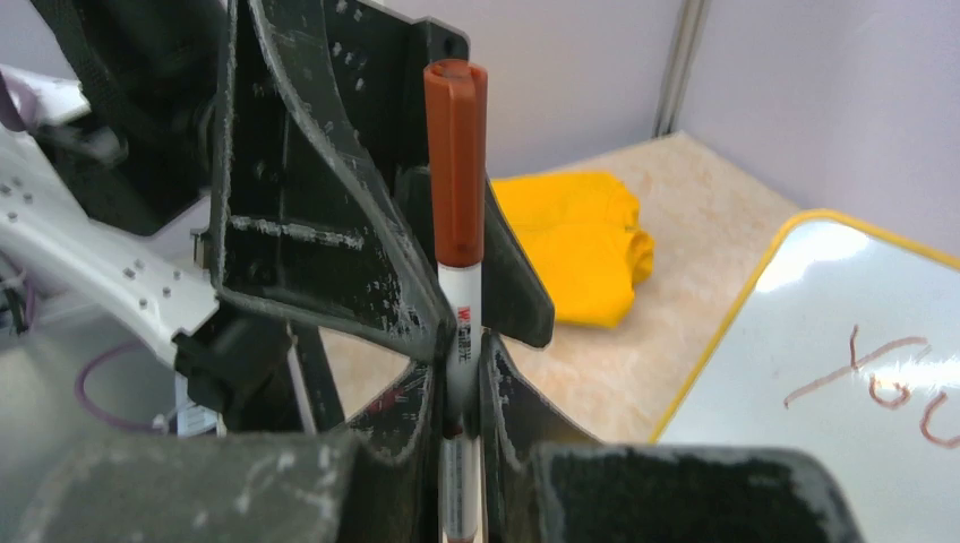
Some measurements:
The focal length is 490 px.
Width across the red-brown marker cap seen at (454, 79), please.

1.1 cm

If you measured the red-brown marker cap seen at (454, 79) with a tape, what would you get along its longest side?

4.2 cm

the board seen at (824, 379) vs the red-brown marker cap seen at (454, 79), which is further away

The board

